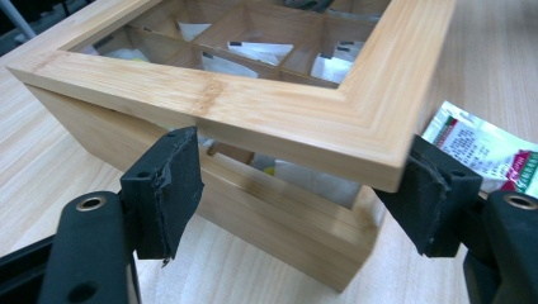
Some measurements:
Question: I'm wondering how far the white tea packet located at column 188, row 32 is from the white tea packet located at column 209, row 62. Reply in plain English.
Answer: The Euclidean distance from the white tea packet located at column 209, row 62 to the white tea packet located at column 188, row 32 measures 9.0 centimetres.

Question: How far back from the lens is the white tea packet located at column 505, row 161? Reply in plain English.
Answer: The estimated depth of the white tea packet located at column 505, row 161 from the camera is 18.9 centimetres.

